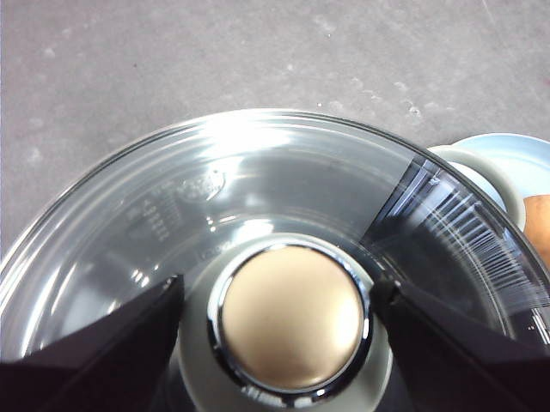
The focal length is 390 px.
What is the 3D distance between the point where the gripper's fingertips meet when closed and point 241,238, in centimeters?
10.2

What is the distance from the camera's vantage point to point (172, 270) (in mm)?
221

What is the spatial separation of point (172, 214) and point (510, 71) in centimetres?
39.6

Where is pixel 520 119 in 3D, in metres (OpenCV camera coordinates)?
(0.240, -0.087, 0.394)

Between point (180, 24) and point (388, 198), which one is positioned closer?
point (388, 198)

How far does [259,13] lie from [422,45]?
18.4 centimetres

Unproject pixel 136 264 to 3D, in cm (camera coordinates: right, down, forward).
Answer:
(-7.8, 3.1, 21.1)

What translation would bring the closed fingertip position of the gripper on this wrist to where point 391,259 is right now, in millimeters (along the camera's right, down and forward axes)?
(60, 2, 79)

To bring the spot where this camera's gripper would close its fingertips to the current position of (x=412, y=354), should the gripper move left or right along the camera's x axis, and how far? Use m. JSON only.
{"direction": "right", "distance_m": 0.036}

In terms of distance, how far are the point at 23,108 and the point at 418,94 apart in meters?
0.38

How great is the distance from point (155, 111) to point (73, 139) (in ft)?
0.25

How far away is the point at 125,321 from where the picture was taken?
96mm

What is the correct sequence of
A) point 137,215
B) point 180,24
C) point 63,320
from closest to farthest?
point 63,320
point 137,215
point 180,24

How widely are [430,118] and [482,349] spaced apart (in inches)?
13.57

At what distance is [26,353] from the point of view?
16.9 centimetres

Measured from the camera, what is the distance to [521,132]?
38.7cm

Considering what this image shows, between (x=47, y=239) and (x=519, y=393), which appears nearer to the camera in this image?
(x=519, y=393)

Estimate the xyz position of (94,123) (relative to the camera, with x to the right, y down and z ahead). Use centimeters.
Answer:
(-17.4, -7.8, 36.5)

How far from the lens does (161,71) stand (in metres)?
0.40

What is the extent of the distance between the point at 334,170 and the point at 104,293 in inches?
5.45

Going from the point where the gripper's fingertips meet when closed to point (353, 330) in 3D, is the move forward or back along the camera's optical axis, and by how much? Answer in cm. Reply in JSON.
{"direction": "back", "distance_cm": 1.9}

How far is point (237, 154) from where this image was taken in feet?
0.73

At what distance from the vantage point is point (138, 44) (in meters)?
0.41

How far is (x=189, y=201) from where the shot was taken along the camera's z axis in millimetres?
222

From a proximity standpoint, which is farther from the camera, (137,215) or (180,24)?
(180,24)

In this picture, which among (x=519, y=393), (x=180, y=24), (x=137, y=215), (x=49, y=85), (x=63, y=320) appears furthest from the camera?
(x=180, y=24)

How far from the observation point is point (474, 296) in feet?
0.60
